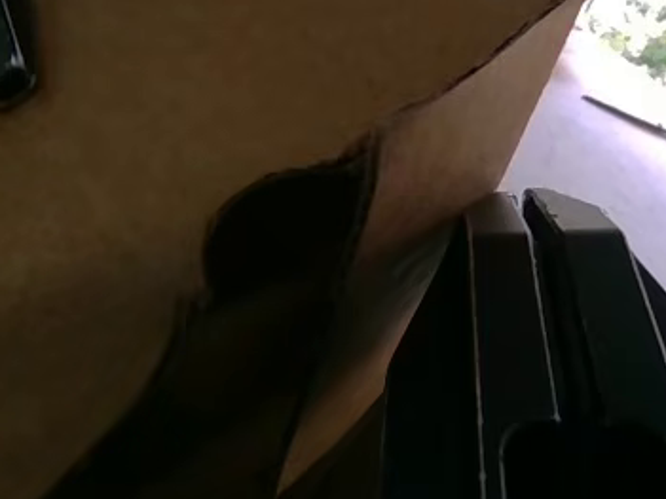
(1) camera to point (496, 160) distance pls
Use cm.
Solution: 9.2 cm.
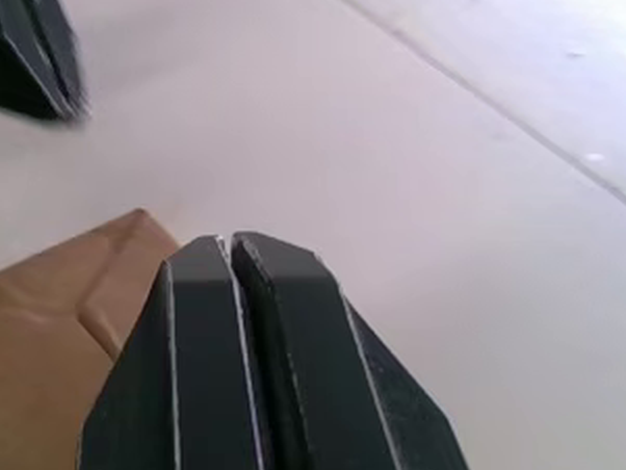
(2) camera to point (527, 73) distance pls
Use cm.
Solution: 38.5 cm.
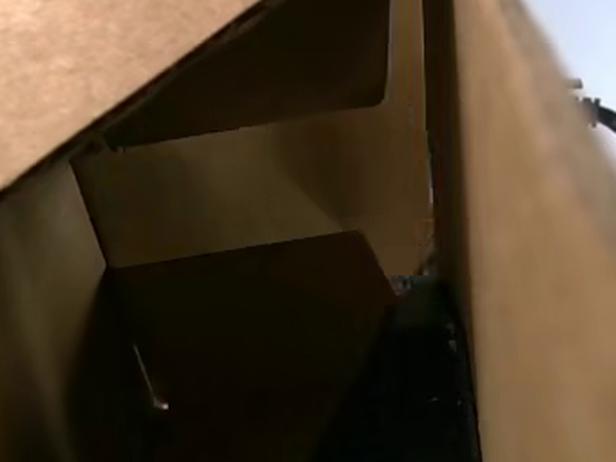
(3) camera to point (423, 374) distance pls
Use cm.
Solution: 6.8 cm.
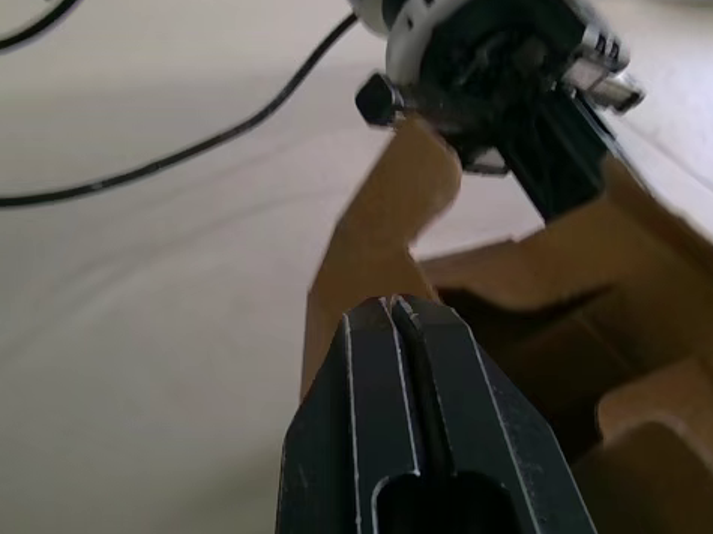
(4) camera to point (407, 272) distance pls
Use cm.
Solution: 11.6 cm.
